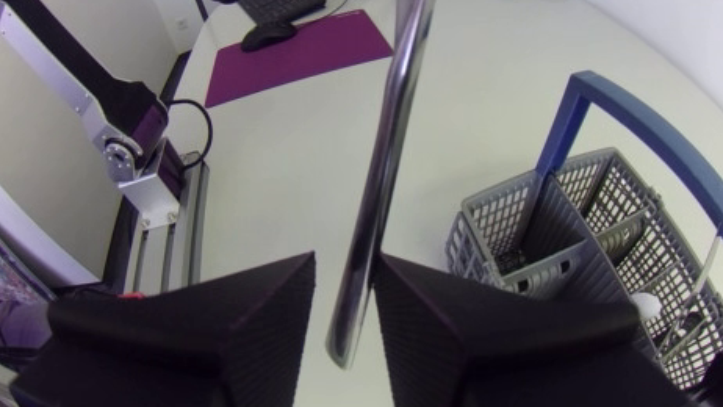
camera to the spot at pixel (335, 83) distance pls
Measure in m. 0.555
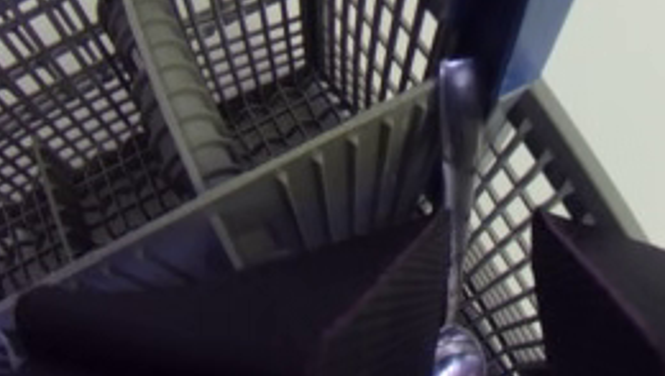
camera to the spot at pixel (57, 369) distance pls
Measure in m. 0.047
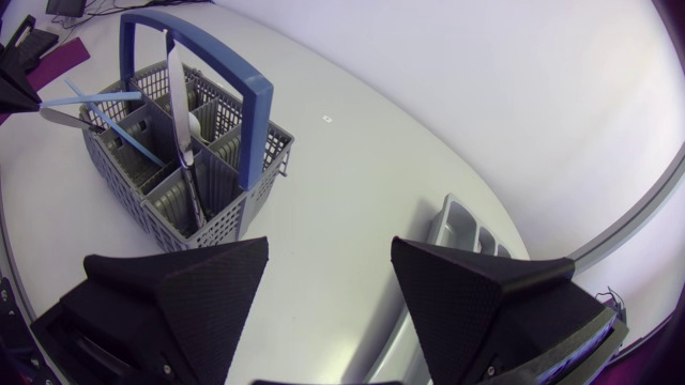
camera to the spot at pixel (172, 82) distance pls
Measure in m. 0.140
